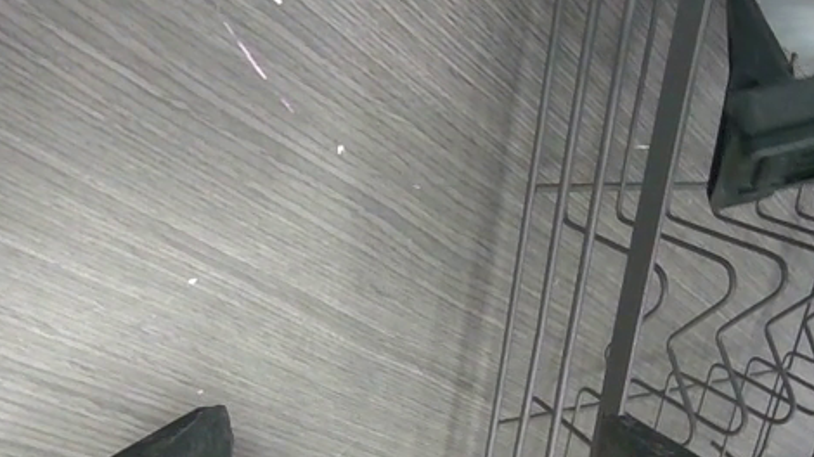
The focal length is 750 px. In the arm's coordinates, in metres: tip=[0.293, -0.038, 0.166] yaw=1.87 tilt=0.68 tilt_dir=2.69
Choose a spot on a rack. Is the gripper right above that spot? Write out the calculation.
Rack: at (697, 321)
Where the gripper would land: (211, 242)
Gap right in the image ≈ 0.262 m
Gap up in the image ≈ -0.081 m
Image right, in the arm's axes = (cos(yaw), sin(yaw)) = (cos(1.87), sin(1.87)) = (-0.295, 0.956)
Image up, in the arm's axes = (-sin(yaw), cos(yaw)) = (-0.956, -0.295)
Move = gap right * image right + gap up * image up = 0.262 * (-0.295, 0.956) + (-0.081) * (-0.956, -0.295) = (0.000, 0.274) m
Target = tip + move = (0.293, -0.038) + (0.000, 0.274) = (0.293, 0.236) m
Distance to move = sqrt(0.000^2 + 0.274^2) = 0.274 m
Lined up (within 0.02 m)? 0.274 >= 0.02, so no
